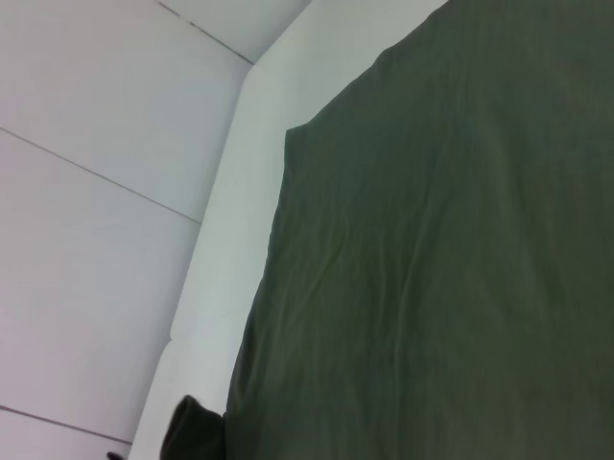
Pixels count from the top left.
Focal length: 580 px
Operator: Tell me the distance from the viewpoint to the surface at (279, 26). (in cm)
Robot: The surface at (279, 26) sits about 113.3 cm away.
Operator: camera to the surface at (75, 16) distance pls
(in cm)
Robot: I'd say 103.0 cm.
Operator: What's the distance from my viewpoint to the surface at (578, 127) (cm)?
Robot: About 39.1 cm from the camera.
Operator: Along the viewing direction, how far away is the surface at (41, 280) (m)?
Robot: Estimated at 0.882 m.
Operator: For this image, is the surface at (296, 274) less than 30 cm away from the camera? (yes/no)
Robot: no
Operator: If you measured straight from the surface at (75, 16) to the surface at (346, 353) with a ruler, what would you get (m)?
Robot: Around 0.845 m, point to point.
